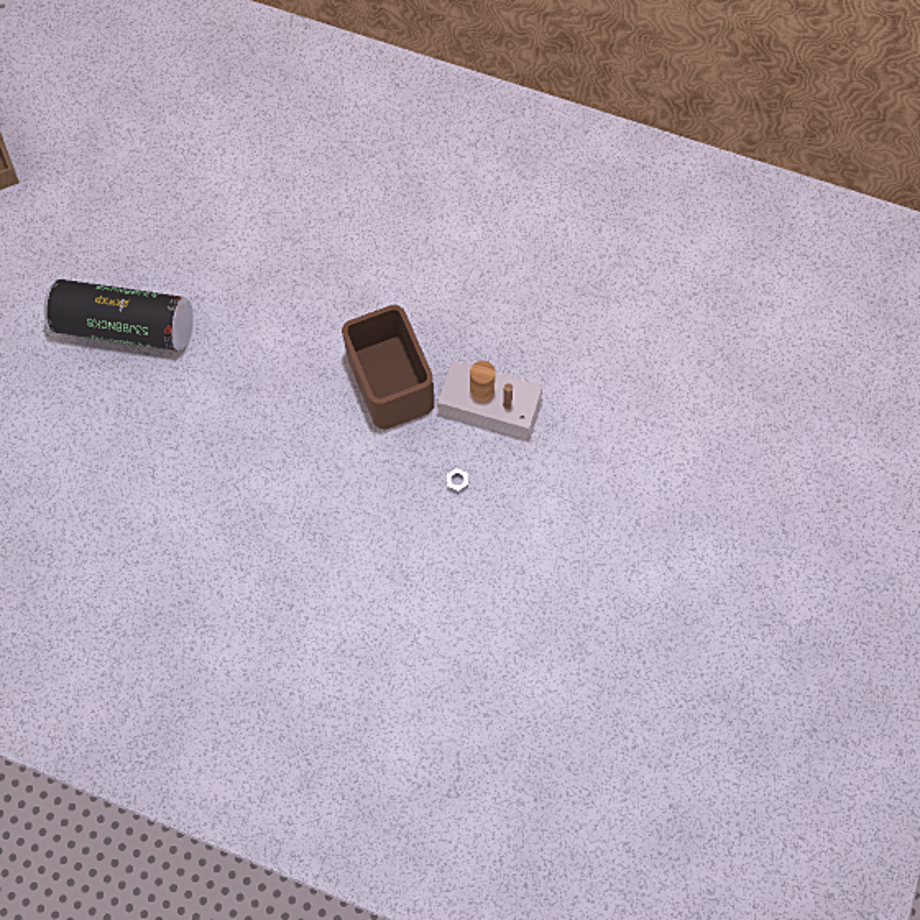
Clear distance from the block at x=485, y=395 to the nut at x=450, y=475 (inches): 2.0 in
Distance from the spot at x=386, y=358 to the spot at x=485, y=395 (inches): 4.7 in
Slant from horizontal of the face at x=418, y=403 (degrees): 90°
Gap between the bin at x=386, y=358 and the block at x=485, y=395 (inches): 0.2 in
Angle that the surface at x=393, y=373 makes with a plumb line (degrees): 90°
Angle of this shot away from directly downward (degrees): 21°
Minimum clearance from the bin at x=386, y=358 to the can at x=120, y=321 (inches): 6.2 in
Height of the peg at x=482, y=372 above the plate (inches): 1.7 in
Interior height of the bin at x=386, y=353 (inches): 2.3 in
